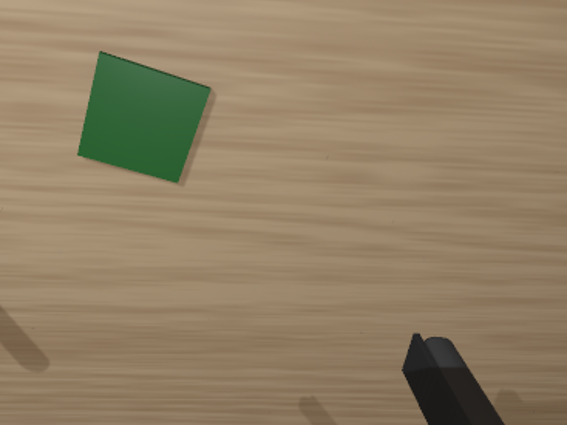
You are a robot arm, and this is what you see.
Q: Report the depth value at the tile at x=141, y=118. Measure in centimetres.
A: 21.1 cm.
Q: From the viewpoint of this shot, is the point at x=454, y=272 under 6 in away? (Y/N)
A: N.
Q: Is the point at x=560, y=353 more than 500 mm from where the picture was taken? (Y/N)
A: N.
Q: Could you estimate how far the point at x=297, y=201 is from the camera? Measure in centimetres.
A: 26.3 cm.
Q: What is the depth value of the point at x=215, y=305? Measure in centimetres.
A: 29.7 cm.
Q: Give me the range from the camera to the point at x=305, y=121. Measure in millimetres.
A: 236 mm.
